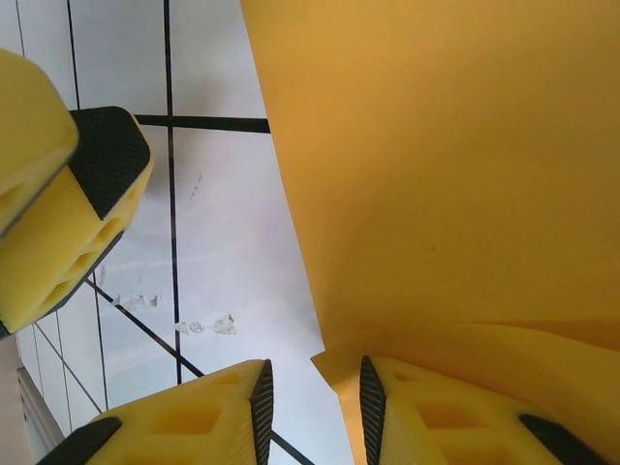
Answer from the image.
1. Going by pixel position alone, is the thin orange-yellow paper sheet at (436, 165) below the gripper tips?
No.
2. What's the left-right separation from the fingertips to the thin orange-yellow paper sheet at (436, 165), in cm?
2.3 centimetres to the right.
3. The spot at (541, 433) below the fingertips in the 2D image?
Yes.
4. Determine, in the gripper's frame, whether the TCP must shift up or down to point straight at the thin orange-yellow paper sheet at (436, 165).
Up.
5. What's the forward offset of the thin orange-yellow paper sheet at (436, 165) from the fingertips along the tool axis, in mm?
~6 millimetres.
